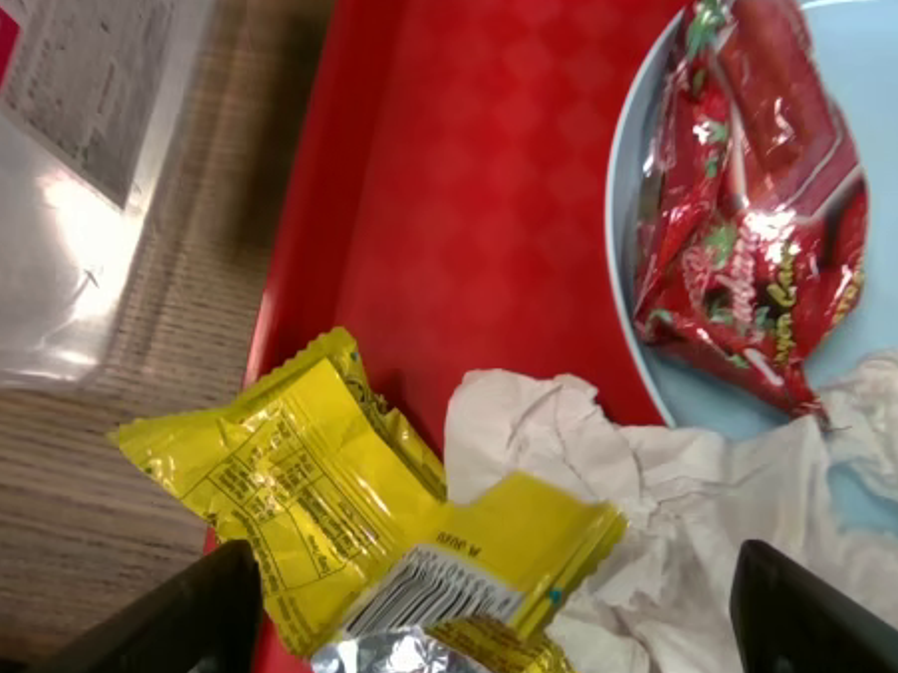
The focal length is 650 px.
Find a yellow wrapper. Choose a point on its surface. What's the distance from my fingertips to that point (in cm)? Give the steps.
Where the fingertips would meet: pixel (496, 575), depth ≈ 9.5 cm
Yellow wrapper: pixel (299, 466), depth ≈ 13.9 cm
Ahead = object depth - fingertip depth = 13.9 - 9.5 = 4.4 cm
Right of the fingertips ≈ -4.3 cm
Down from the fingertips ≈ -0.8 cm
Distance = √(ahead² + right² + down²) = √(4.4² + (-4.3)² + (-0.8)²) = 6.2 cm
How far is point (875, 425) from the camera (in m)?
0.15
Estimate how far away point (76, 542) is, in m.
0.16
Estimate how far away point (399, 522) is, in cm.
13.9
